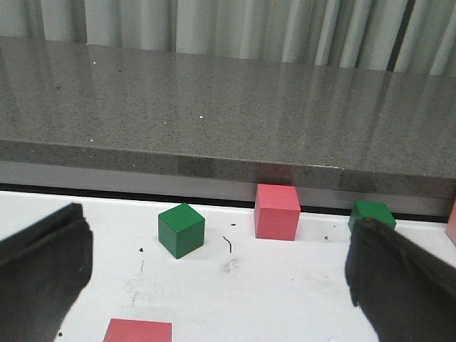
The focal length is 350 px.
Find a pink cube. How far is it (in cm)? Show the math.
Position in the image: (278, 209)
Endpoints: (275, 238), (279, 185)
Size in pixels = sqrt((279 - 275)^2 + (238 - 185)^2) = 53 px
True size ≈ 8.1 cm
Distance = focal length * true size / size in pixels = 350 * 8.1 / 53 = 53.5 cm
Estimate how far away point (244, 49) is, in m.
1.07
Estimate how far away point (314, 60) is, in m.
1.11
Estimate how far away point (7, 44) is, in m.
0.99
